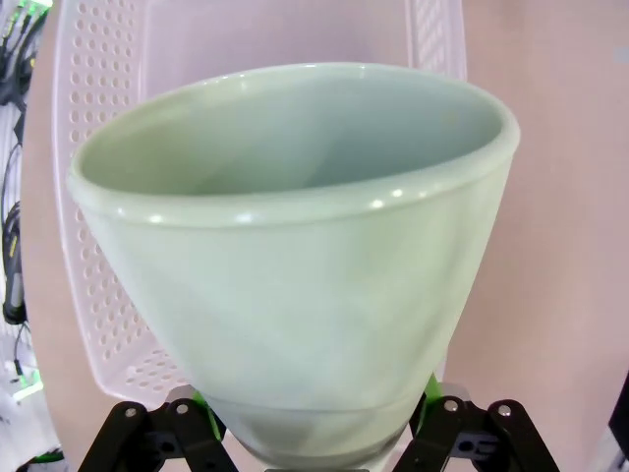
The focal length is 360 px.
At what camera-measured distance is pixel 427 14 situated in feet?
0.624

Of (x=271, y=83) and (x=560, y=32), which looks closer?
(x=271, y=83)

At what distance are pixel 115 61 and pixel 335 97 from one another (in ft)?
0.578

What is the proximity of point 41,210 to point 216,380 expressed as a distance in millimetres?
326

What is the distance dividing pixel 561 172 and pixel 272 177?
189 mm

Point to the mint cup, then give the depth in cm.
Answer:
(296, 256), 5.0 cm

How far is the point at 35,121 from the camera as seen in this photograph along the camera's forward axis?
0.263m

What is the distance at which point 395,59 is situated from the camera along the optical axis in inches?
7.85

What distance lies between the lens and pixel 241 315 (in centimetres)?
5.7

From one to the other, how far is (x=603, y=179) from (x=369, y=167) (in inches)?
7.56

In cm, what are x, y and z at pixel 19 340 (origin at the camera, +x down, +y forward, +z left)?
(17.8, 50.3, 58.3)

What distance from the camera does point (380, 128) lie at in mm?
109

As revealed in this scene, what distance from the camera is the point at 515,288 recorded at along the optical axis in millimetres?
207

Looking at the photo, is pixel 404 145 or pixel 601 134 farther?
pixel 601 134

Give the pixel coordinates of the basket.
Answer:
[93, 237]

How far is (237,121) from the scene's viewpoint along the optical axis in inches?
4.43

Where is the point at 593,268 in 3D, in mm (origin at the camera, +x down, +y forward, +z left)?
(13, 193, -191)

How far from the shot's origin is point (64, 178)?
166 mm

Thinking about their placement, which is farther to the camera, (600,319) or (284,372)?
(600,319)
